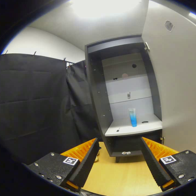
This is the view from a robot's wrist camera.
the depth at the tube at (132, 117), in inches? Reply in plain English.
The estimated depth of the tube at (132, 117) from the camera is 20 inches.
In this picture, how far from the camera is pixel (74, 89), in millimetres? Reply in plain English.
Pixel (74, 89) appears at a camera distance of 1175 millimetres.
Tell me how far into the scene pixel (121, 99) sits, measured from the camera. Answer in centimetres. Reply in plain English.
The camera is separated from pixel (121, 99) by 69 centimetres.
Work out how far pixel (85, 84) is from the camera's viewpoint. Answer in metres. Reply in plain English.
In this image, the depth of pixel (85, 84) is roughly 1.18 metres.
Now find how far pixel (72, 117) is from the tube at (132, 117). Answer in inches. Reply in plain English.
The estimated distance from pixel (72, 117) to the tube at (132, 117) is 33 inches.
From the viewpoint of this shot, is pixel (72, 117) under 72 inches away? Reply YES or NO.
YES
